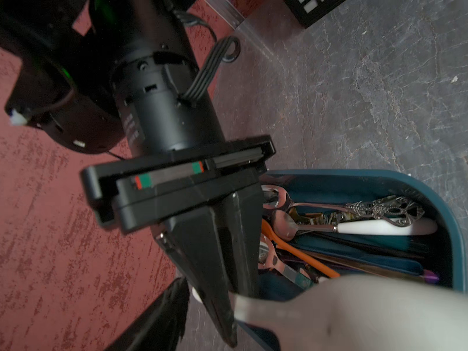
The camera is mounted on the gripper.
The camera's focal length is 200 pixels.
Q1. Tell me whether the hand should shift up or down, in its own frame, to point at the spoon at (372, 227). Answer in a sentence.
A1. To aim directly at the spoon at (372, 227), the end effector must shift, in its own frame, down.

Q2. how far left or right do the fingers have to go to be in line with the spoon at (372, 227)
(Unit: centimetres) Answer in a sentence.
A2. I need to move sideways to line up with the spoon at (372, 227), and the move is 10.2 cm right.

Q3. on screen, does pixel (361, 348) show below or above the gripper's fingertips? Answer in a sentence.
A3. In the photo, pixel (361, 348) is below the gripper's fingertips.

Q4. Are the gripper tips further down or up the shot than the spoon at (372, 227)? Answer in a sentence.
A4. The gripper tips are further down in the shot.

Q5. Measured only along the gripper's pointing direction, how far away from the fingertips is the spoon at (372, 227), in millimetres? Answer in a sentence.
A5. To be level with the spoon at (372, 227), the gripper must still advance 82 mm.

